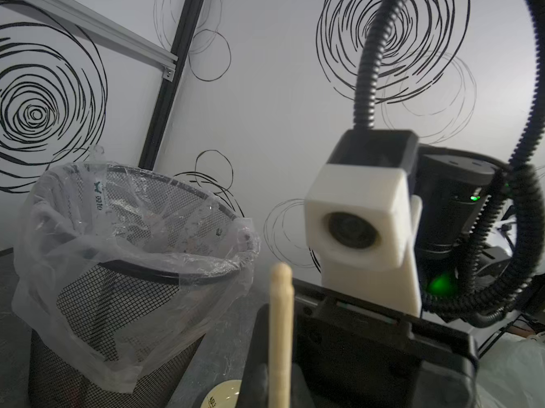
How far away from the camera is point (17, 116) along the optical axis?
476 mm

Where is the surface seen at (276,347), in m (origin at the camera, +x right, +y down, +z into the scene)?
(0.001, 0.035, 0.069)

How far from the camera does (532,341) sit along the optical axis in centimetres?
64.2

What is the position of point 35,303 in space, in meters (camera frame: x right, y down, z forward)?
(-0.201, 0.080, 0.231)

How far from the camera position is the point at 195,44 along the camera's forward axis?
2.453ft

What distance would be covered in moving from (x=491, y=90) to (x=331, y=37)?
1.245 feet

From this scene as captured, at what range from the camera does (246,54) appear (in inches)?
28.49

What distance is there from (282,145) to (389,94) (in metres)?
0.28

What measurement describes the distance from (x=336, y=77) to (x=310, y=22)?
136 millimetres

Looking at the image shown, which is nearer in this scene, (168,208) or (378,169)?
(378,169)

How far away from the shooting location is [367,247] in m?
0.10

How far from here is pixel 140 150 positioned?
797 millimetres

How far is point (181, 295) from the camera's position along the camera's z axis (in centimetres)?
23.8

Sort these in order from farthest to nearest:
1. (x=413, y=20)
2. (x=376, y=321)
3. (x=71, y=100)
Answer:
(x=413, y=20)
(x=71, y=100)
(x=376, y=321)

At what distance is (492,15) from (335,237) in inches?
30.42

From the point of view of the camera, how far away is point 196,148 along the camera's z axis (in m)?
0.80

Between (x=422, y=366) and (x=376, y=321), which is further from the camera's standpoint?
(x=376, y=321)

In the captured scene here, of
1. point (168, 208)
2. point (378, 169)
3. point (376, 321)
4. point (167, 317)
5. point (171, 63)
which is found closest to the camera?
point (378, 169)

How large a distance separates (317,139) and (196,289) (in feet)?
1.83

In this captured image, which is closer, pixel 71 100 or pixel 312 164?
pixel 71 100

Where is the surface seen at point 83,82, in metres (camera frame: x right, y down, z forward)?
(-0.374, -0.222, 0.556)

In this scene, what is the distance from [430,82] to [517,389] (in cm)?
69.8

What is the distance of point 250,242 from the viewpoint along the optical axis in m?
0.36
